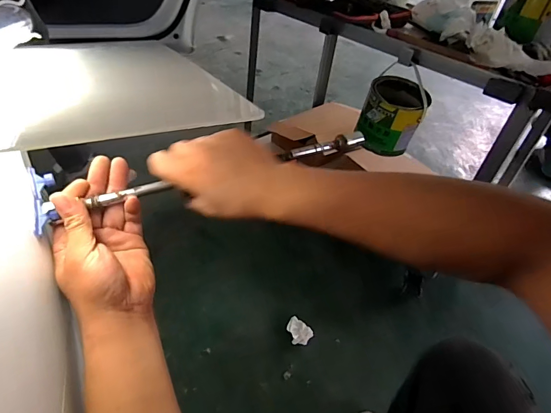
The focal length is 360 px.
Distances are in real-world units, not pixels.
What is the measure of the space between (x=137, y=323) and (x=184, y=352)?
2.229 ft

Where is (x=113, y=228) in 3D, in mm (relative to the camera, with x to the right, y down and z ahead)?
(-174, 23, 391)

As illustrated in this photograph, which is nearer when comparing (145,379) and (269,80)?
(145,379)

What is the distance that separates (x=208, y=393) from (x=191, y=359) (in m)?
0.096

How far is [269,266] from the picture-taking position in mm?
1221

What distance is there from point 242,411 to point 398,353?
50.8 cm

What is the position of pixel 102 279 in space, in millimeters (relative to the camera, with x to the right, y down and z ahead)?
(-159, 67, 335)

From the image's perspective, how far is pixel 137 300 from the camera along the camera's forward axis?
0.355 meters

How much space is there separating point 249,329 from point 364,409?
360 millimetres

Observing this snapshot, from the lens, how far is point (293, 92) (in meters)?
2.177

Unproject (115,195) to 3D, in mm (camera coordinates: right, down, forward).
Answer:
(-167, -11, 381)

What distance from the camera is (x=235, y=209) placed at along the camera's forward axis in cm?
37.0

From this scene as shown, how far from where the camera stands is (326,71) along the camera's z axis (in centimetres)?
158.5

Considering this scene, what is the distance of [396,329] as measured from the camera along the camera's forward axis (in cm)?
113.2

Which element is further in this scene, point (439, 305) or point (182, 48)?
point (182, 48)

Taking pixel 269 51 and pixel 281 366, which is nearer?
pixel 281 366

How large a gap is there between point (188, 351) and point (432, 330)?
2.365 ft

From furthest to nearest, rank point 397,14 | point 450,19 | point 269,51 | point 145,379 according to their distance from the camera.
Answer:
point 269,51 → point 397,14 → point 450,19 → point 145,379

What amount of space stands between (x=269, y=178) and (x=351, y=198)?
0.083m

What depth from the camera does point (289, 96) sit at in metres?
2.137

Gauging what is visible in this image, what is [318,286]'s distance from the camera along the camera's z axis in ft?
3.869

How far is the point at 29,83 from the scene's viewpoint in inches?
13.56

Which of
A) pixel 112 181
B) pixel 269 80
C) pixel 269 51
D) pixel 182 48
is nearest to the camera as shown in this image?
pixel 112 181
